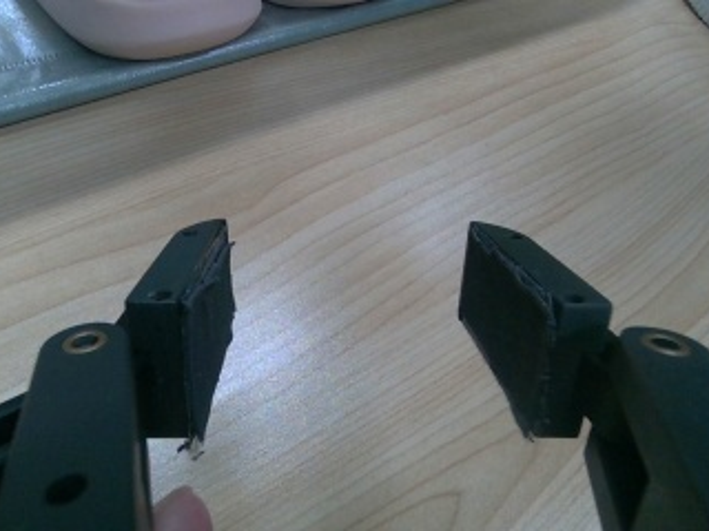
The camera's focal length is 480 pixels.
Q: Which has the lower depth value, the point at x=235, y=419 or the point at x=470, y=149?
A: The point at x=235, y=419.
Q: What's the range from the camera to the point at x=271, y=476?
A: Around 13.9 centimetres.
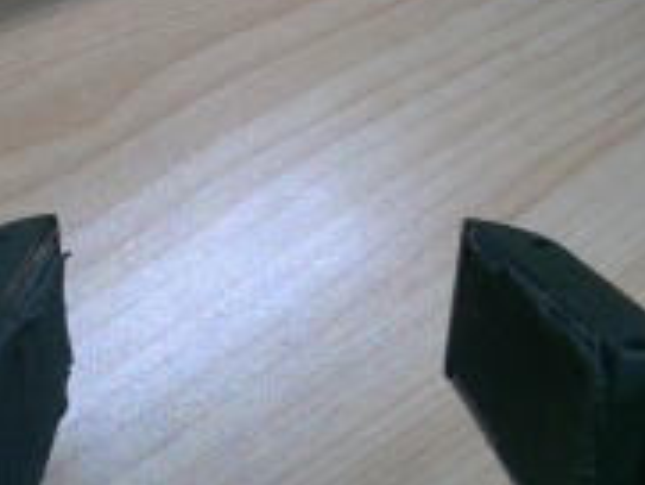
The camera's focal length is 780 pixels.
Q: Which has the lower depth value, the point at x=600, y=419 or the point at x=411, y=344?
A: The point at x=600, y=419.
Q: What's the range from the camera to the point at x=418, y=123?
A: Around 19.5 centimetres.
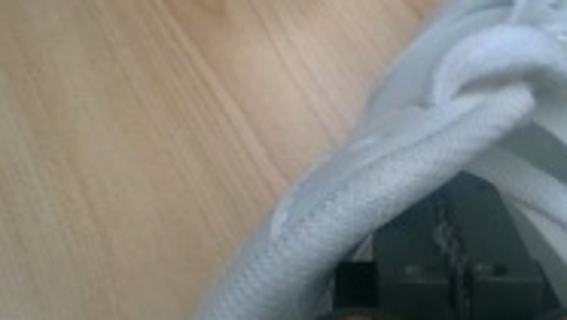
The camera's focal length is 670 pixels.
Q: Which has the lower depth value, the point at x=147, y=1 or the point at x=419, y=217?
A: The point at x=419, y=217.
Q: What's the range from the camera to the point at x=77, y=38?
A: Around 22.2 centimetres.
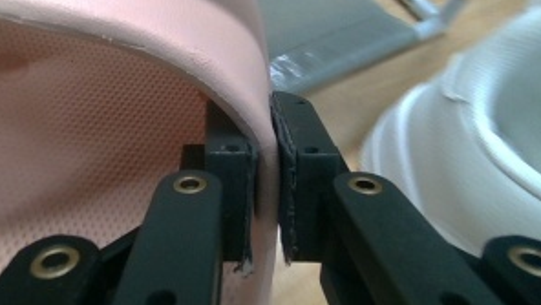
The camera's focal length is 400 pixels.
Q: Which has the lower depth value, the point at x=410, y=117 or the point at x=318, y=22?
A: The point at x=410, y=117.
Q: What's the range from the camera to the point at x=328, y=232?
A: Around 8.4 centimetres.
